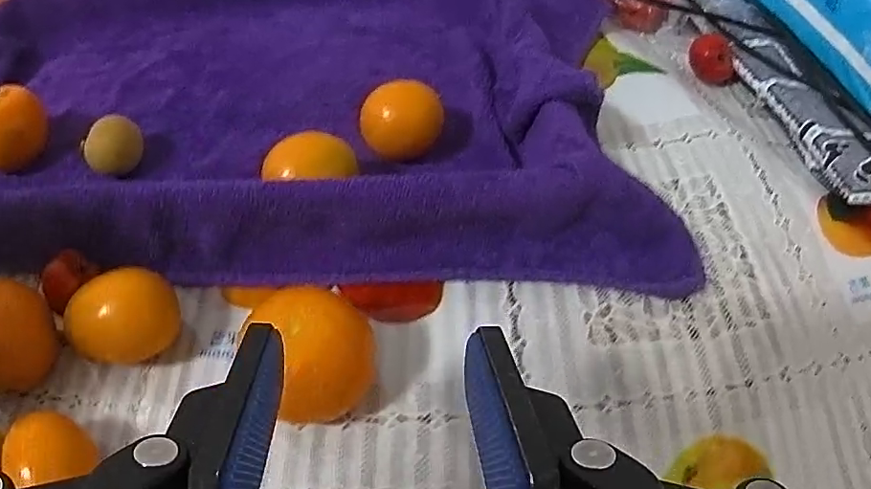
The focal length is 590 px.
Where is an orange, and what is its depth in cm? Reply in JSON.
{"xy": [317, 353], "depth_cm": 15.5}
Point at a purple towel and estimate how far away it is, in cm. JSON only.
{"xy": [267, 38], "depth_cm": 32.2}
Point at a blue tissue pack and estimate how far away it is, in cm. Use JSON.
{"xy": [841, 0], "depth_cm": 22.7}
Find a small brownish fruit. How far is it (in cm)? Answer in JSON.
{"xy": [113, 144], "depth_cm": 23.4}
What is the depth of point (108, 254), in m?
0.202
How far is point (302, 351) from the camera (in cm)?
15.6
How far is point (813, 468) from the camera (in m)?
0.133
